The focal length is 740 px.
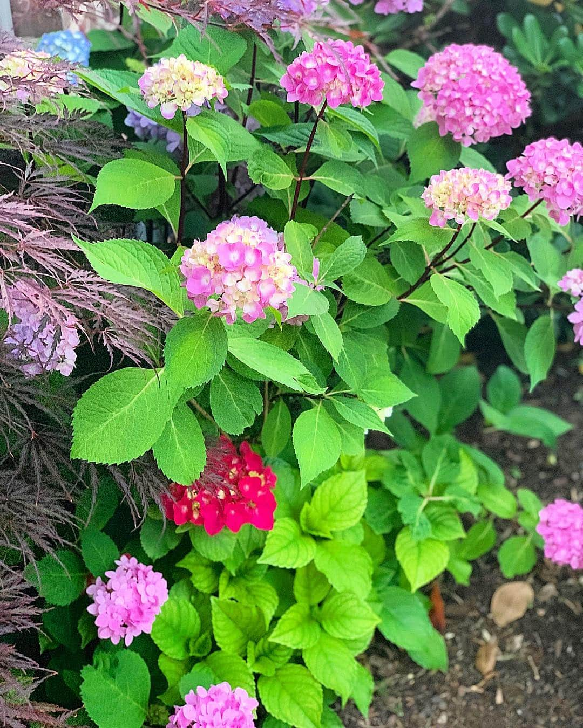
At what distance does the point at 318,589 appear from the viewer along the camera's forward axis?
1291mm

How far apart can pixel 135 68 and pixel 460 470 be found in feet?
3.22

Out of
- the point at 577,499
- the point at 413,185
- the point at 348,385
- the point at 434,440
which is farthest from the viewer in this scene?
the point at 577,499

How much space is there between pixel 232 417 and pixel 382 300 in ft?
0.98

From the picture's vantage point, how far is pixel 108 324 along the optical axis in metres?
0.90

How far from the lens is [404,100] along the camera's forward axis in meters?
1.28

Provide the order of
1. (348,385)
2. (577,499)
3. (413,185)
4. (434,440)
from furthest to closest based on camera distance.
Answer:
(577,499), (434,440), (413,185), (348,385)

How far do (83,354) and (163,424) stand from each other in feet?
0.73

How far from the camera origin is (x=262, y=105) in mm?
1066

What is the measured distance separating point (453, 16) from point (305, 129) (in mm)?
1469

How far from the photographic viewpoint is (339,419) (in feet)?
3.39

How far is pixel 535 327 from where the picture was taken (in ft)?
4.21

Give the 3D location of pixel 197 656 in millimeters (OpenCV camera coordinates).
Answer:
(-149, 467, 1181)

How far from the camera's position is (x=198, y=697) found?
3.27 ft

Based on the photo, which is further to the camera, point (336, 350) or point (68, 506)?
point (68, 506)

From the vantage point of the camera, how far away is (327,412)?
3.37 feet

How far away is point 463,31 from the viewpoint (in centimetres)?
223

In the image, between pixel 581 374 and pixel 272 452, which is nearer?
pixel 272 452

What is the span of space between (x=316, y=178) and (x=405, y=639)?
2.81 feet

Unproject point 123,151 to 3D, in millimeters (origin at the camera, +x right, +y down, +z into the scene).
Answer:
(-232, -295, 1024)

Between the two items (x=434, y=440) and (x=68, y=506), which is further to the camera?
(x=434, y=440)

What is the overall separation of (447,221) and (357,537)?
586 mm

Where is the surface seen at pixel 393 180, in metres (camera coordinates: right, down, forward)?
(0.18, -0.32, 1.28)
